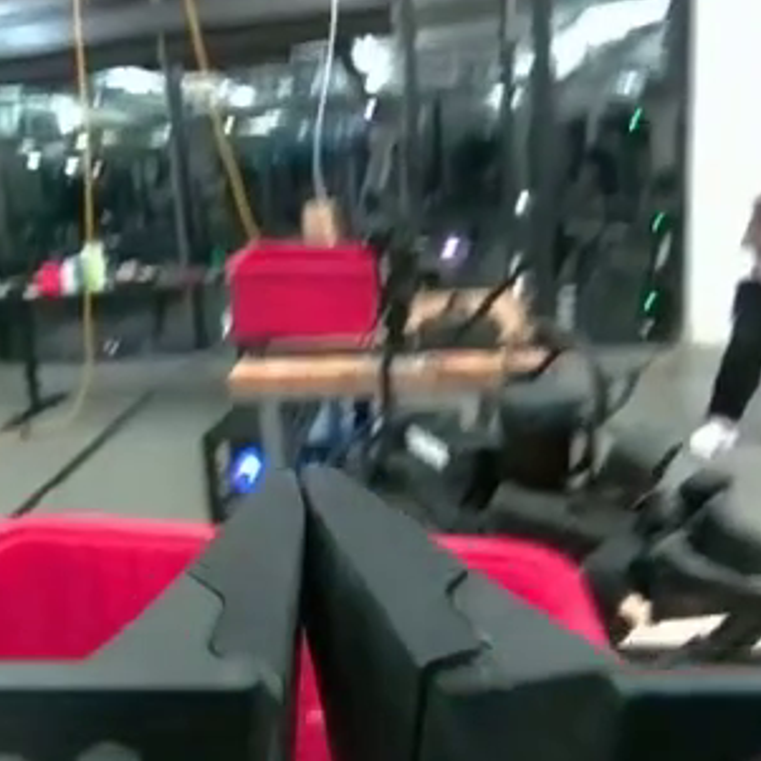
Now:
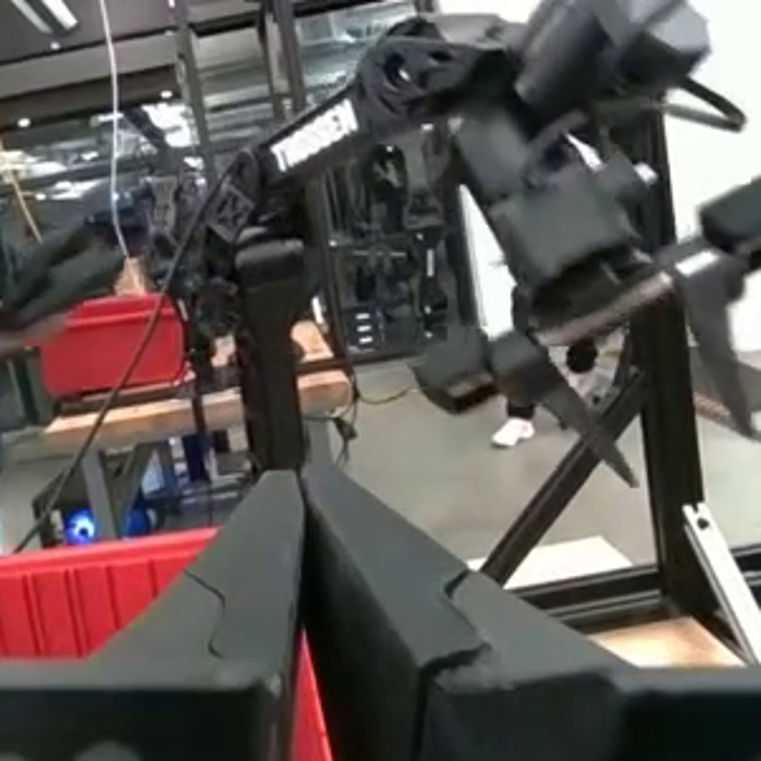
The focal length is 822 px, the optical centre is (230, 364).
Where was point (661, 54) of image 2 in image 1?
moved
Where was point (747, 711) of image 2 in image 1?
on the gripper
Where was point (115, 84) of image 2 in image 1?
[333, 24]
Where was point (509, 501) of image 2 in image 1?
hidden
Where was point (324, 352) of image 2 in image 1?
[526, 331]
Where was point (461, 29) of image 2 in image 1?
moved
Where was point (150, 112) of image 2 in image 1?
[355, 45]
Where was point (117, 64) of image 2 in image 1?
[338, 1]
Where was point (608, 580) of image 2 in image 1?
out of view
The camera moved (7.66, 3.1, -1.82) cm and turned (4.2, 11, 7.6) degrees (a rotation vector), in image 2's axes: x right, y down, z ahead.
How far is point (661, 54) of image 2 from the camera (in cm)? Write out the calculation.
In image 1: it moved, so can't triangulate
Estimated depth ≈ 36.1 cm
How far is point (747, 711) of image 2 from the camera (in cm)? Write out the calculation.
In image 1: it moves with the camera, so can't triangulate
Estimated depth ≈ 3.5 cm
